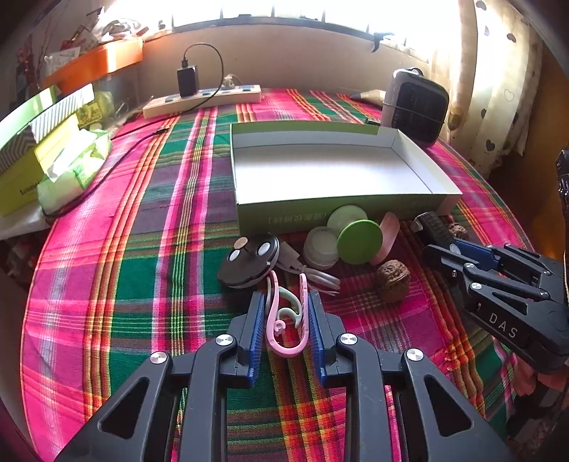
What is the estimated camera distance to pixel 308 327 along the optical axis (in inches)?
4.23

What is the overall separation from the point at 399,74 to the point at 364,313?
35.5cm

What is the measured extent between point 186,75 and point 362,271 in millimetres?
459

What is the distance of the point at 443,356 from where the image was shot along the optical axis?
0.372 ft

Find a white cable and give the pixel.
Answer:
[309, 272]

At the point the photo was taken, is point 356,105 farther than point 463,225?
Yes

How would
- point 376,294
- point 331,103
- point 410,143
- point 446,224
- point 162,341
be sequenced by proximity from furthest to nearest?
point 331,103, point 410,143, point 446,224, point 376,294, point 162,341

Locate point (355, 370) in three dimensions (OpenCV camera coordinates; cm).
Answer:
(2.4, 4.3, 6.1)

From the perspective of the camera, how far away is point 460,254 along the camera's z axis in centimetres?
13.4

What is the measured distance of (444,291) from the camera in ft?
0.483

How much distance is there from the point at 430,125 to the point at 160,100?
1.742 feet

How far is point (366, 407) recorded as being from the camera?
0.147 feet

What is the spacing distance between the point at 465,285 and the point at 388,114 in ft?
1.033

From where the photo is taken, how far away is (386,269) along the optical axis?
13.4cm

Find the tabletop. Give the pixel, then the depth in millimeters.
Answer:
(142, 284), 135 millimeters

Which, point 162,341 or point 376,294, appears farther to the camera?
point 376,294

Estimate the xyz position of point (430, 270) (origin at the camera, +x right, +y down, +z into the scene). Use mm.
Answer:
(128, 26, 159)

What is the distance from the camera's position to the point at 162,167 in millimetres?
222

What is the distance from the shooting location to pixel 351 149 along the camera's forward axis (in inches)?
10.44

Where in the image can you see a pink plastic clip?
[285,320]
